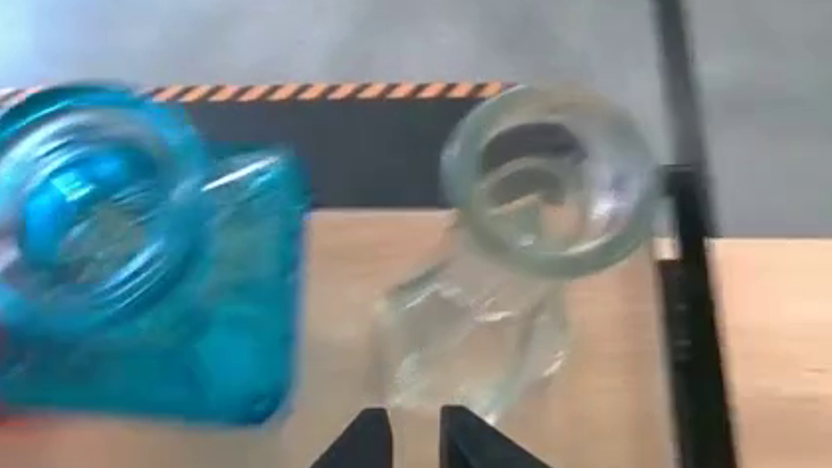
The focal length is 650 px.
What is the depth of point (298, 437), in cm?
22.5
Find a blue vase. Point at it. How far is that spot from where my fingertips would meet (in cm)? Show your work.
Where the fingertips would meet: at (418, 432), depth ≈ 10.9 cm
Blue vase: at (119, 240), depth ≈ 11.6 cm
Ahead = object depth - fingertip depth = 11.6 - 10.9 = 0.7 cm
Right of the fingertips ≈ -5.3 cm
Down from the fingertips ≈ -3.3 cm
Straight-line distance = √(ahead² + right² + down²) = √(0.7² + (-5.3)² + (-3.3)²) = 6.3 cm
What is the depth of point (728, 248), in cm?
39.2
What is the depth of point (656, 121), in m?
1.383
